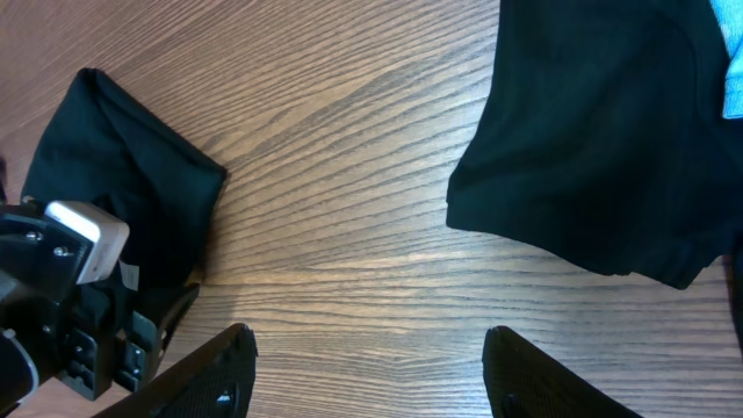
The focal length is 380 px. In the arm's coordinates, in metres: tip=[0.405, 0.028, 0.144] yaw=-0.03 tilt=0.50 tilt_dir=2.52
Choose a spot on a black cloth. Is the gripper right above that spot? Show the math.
Black cloth: pixel (114, 161)
Where the gripper would land: (470, 230)
Error right in the image ≈ -0.324 m
Error up in the image ≈ 0.035 m
Image right, in the arm's axes = (cos(yaw), sin(yaw)) = (cos(-0.03), sin(-0.03)) = (1.000, -0.030)
Image up, in the arm's axes = (-sin(yaw), cos(yaw)) = (0.030, 1.000)
Move = error right × image right + error up × image up = -0.324 × (1.000, -0.030) + 0.035 × (0.030, 1.000) = (-0.323, 0.045) m
Target = tip + move = (0.405, 0.028) + (-0.323, 0.045) = (0.082, 0.073) m
Length of the move = √((-0.323)² + 0.045²) = 0.326 m
Lined up (within 0.02 m)? 0.326 ≥ 0.02, so no
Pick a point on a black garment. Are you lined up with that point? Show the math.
Black garment: pixel (597, 175)
Where the gripper would land: (470, 230)
Error right in the image ≈ 0.063 m
Error up in the image ≈ 0.036 m
Image right, in the arm's axes = (cos(yaw), sin(yaw)) = (cos(-0.03), sin(-0.03)) = (1.000, -0.030)
Image up, in the arm's axes = (-sin(yaw), cos(yaw)) = (0.030, 1.000)
Move = error right × image right + error up × image up = 0.063 × (1.000, -0.030) + 0.036 × (0.030, 1.000) = (0.064, 0.034) m
Target = tip + move = (0.405, 0.028) + (0.064, 0.034) = (0.469, 0.062) m
Length of the move = √(0.064² + 0.034²) = 0.072 m
Lined up (within 0.02 m)? 0.072 ≥ 0.02, so no
